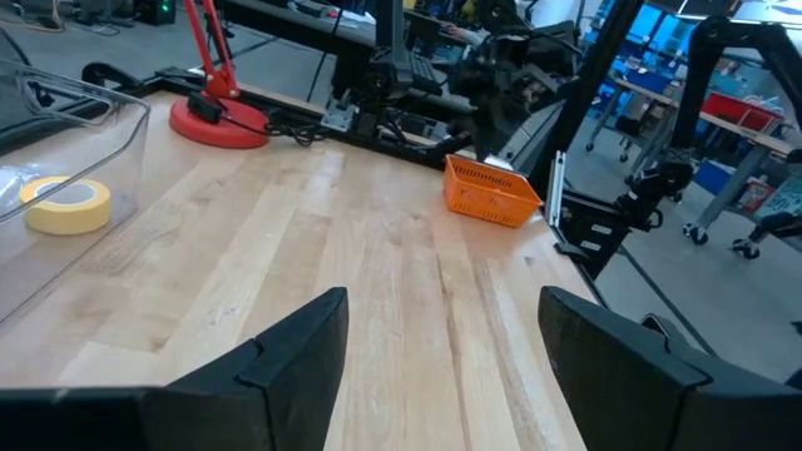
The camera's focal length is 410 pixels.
> Please say distance from gripper finger tip until the yellow tape roll.
about 38.6 centimetres
